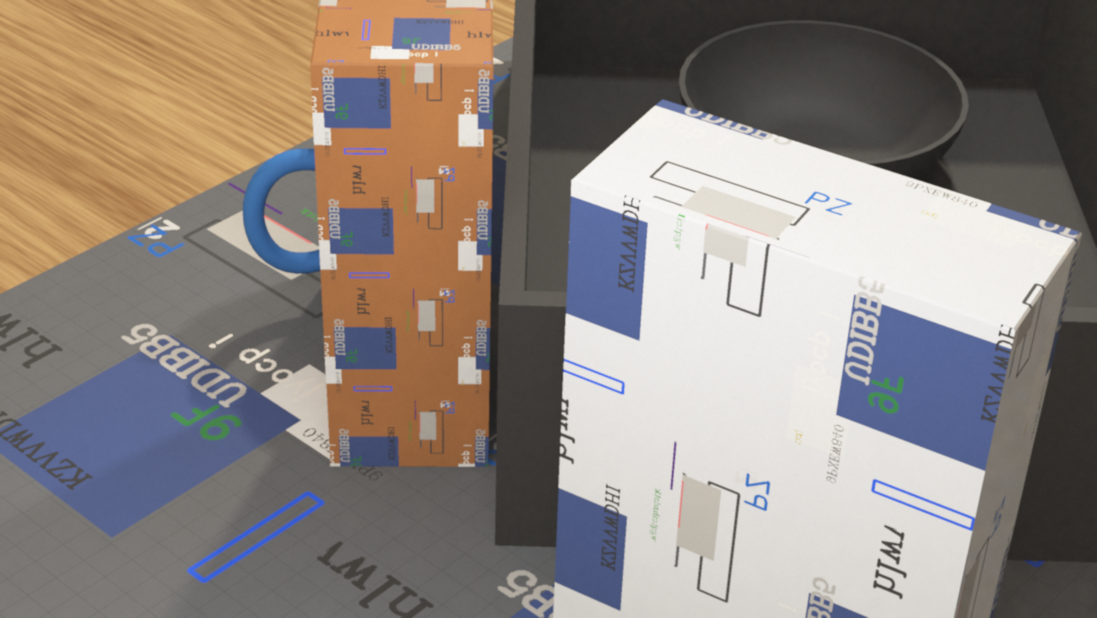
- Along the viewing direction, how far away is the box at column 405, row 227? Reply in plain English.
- The box at column 405, row 227 lies at roughly 74.1 centimeters from the camera.
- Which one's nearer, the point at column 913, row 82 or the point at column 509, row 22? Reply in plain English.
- For the point at column 913, row 82 versus the point at column 509, row 22, closer to the camera is the point at column 913, row 82.
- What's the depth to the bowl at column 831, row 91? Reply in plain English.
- Seen from the camera, the bowl at column 831, row 91 lies at a depth of 105.1 centimeters.
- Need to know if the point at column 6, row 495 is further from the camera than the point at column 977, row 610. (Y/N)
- Y
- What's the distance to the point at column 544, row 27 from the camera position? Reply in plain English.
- From the lens, the point at column 544, row 27 is about 107.6 centimeters away.
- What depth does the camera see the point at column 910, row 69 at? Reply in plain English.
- By my estimate, the point at column 910, row 69 is 103.4 centimeters from the camera.
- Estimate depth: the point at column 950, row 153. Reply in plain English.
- The distance from the camera to the point at column 950, row 153 is 102.5 centimeters.
